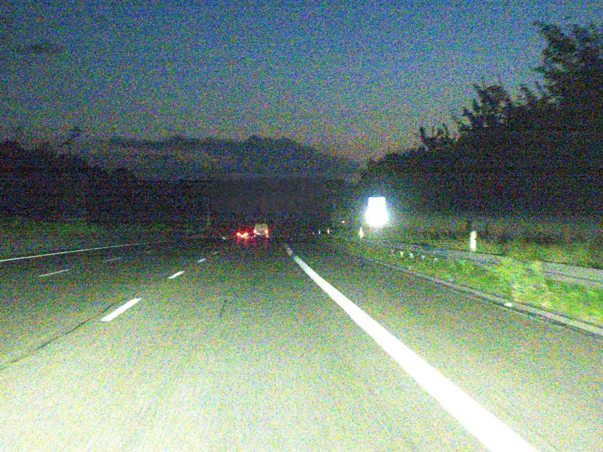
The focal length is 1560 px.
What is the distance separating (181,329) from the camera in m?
21.4

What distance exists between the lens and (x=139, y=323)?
22277 millimetres

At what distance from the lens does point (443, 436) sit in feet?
36.2

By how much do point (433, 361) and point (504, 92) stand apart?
41740 mm

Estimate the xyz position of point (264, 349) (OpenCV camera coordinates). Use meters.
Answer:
(-0.43, 1.43, 18.15)

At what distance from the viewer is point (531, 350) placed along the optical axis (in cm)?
1871

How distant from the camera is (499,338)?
67.6ft

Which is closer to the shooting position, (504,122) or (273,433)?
(273,433)

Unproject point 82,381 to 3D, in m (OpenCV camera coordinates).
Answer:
(-2.01, 1.42, 14.32)

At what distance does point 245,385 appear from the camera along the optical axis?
1423 cm

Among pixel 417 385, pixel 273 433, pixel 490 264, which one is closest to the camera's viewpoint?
pixel 273 433

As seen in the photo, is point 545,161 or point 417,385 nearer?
point 417,385

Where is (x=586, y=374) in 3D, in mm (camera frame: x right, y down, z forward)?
(2879, 1485, 15847)

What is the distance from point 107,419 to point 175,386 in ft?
7.71

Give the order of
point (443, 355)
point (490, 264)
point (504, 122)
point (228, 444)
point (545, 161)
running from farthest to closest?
point (504, 122) → point (545, 161) → point (490, 264) → point (443, 355) → point (228, 444)

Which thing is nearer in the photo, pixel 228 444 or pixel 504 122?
pixel 228 444

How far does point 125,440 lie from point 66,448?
1.85 feet

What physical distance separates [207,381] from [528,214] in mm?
34909

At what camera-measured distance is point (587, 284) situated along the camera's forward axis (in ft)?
87.4

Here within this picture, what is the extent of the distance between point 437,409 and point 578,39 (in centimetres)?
2798

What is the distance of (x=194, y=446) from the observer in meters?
10.4

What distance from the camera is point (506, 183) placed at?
173 ft

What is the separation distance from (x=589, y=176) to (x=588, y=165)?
0.28 metres
